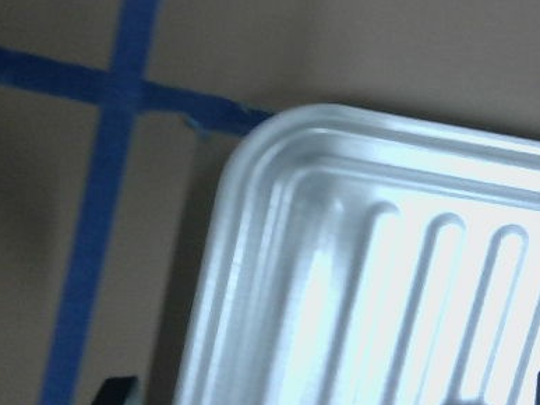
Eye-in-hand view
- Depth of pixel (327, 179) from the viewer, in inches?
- Maybe 7 in.
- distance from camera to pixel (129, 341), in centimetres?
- 20 cm, roughly.
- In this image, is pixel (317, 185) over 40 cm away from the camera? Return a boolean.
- False
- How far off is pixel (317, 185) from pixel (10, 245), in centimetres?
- I'd say 9 cm.
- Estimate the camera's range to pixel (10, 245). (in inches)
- 7 in or so.
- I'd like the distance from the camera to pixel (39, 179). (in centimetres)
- About 18 cm from the camera.
